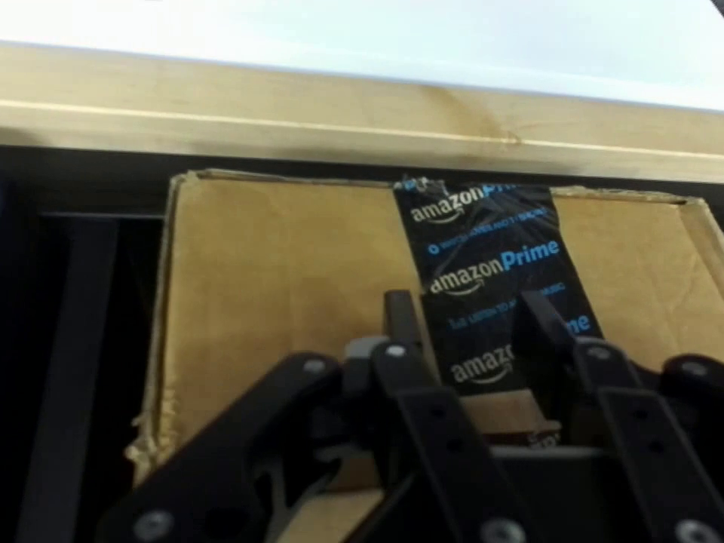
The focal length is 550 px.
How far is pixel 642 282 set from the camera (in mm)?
217

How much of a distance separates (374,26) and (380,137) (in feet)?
0.267

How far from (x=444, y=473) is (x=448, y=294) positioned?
0.119 m

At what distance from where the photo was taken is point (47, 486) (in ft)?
0.573

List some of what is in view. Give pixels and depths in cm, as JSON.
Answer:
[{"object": "cardboard box", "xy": [287, 256], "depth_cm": 19.3}, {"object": "black tape", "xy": [489, 249], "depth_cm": 21.1}]

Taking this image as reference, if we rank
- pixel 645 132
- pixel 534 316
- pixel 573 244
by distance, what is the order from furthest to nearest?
pixel 645 132 → pixel 573 244 → pixel 534 316

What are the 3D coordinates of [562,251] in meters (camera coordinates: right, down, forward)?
(0.079, -0.008, 0.217)

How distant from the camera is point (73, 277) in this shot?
0.700 ft

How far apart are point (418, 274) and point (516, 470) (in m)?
0.112

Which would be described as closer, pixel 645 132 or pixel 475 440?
pixel 475 440

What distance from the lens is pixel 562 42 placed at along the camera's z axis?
326mm

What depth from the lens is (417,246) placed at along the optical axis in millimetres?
206

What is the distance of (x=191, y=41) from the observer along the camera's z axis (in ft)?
0.865

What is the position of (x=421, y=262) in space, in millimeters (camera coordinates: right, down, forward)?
(22, -3, 202)

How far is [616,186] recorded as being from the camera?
11.74 inches

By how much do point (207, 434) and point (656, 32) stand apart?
38.3cm

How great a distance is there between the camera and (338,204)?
212 mm

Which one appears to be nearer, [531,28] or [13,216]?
[13,216]
